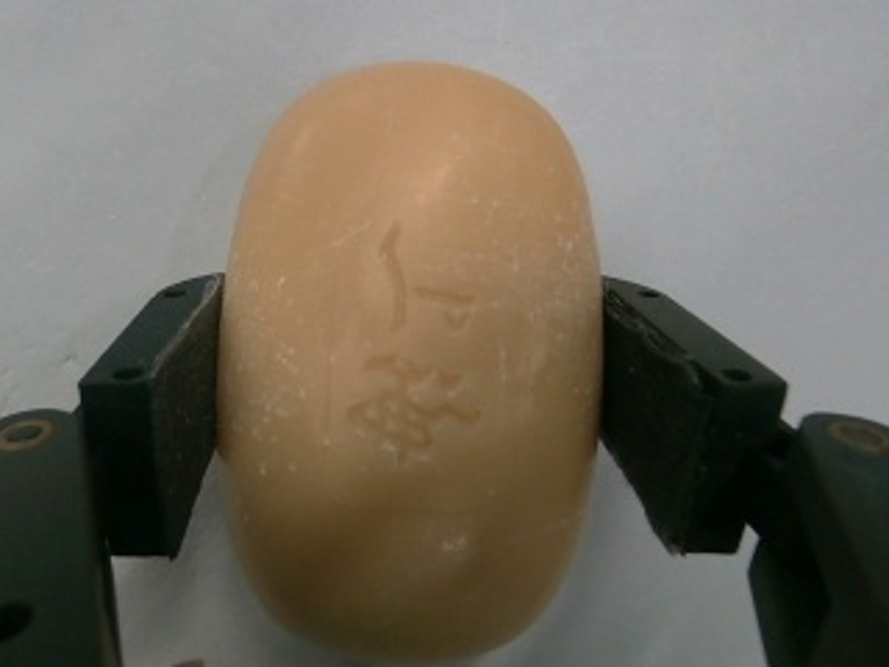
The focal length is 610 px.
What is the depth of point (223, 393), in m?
0.086
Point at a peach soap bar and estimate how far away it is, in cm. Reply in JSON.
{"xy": [409, 326], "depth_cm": 7.6}
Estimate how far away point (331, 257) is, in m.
0.078
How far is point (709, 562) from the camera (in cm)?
10.8
